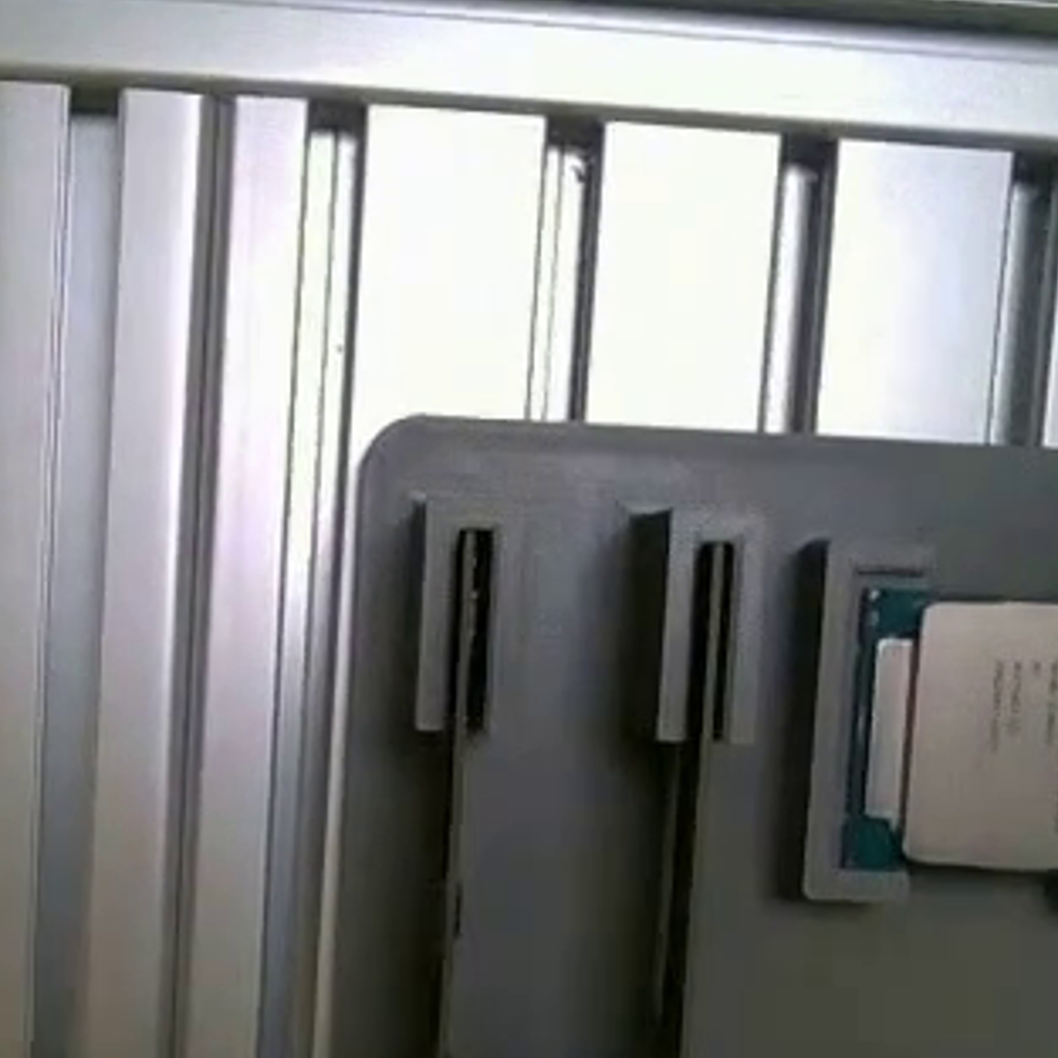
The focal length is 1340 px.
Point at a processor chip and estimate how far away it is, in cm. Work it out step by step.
Location: (1032, 691)
Edge pixels: (1021, 866), (1036, 603)
Apparent size = √((1036 − 1021)² + (866 − 603)²) = 263 px
Physical size ≈ 4.2 cm
Distance from the camera = focal length × physical size / apparent size = 1340 × 4.2 / 263 = 21.4 cm
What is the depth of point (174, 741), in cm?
22.4
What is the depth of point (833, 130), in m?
0.221
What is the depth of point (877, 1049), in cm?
22.6
